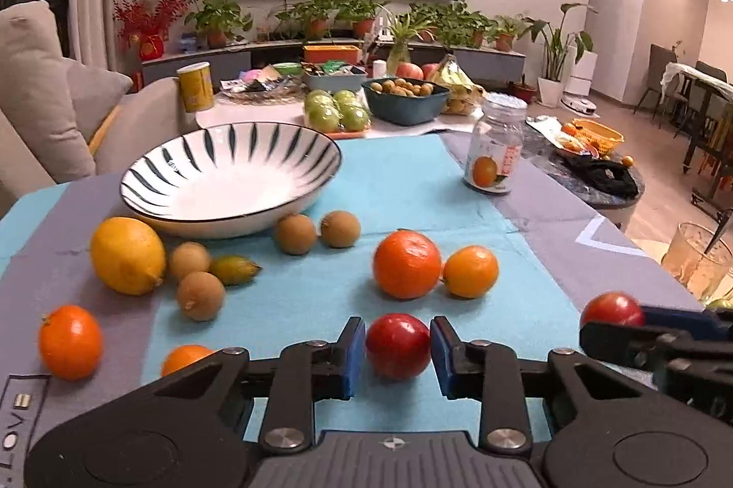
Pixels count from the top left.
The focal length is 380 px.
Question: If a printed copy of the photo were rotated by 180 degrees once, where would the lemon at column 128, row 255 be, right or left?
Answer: Right.

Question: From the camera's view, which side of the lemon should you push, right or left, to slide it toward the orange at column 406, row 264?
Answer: Left.

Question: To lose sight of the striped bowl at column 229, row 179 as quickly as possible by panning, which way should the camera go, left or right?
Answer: Right.

